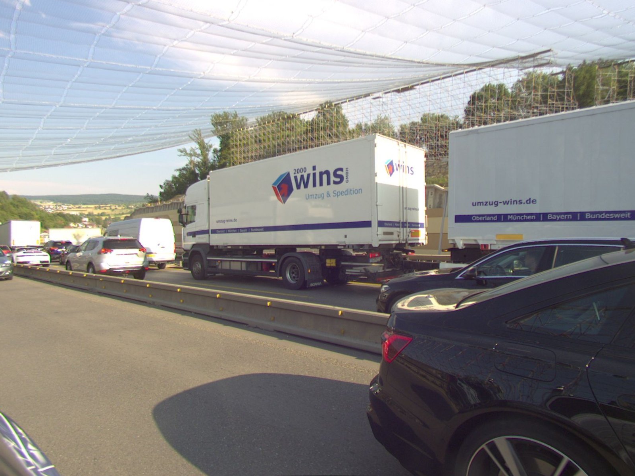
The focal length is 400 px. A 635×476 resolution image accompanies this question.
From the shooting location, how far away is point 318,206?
429 inches

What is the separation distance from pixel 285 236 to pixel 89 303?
5.27 meters

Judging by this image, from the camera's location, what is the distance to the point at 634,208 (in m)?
6.30

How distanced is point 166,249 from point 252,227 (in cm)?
996

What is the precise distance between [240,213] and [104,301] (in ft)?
15.8

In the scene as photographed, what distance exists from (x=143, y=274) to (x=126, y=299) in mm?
4659

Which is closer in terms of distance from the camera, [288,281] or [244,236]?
[288,281]

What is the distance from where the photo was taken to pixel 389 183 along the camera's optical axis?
1002cm

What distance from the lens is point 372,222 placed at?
382 inches

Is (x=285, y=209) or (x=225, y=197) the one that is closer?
(x=285, y=209)

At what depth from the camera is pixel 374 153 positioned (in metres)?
9.64

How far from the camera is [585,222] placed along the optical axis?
677 cm

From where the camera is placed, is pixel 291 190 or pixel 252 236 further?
pixel 252 236

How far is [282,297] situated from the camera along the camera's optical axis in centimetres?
1041

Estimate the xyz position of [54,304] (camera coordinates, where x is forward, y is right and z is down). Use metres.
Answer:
(9.81, -6.39, 1.56)

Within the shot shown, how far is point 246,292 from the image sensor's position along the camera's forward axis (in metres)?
11.5

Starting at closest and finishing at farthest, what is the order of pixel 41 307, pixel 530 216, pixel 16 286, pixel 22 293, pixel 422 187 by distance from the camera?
pixel 530 216 → pixel 41 307 → pixel 422 187 → pixel 22 293 → pixel 16 286

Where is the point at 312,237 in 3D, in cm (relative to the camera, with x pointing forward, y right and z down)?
(1103, -14, -3)

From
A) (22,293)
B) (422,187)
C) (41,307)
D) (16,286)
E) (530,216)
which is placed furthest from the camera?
(16,286)

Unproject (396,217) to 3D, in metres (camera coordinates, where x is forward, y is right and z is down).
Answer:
(10.23, 2.05, -0.53)

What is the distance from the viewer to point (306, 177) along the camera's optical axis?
11197 mm

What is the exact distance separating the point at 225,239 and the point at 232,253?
2.18 meters

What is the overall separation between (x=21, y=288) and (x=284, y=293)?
9.60 m
